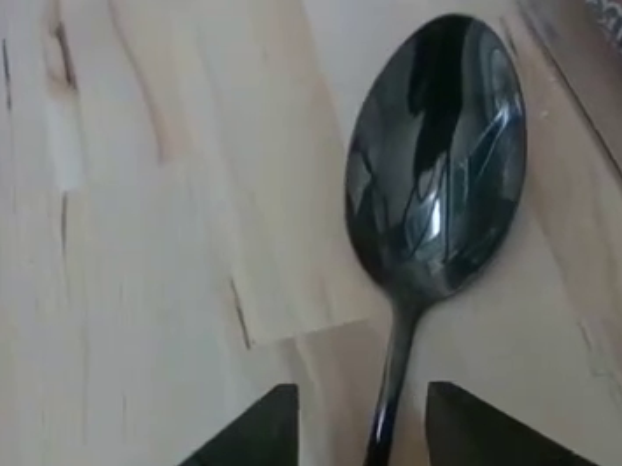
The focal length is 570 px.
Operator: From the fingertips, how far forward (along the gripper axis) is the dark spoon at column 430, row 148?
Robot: 1.7 inches
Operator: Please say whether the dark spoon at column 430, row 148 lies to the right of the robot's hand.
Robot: yes
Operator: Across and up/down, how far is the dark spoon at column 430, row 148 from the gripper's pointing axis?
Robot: 0.6 inches to the right / 1.8 inches up
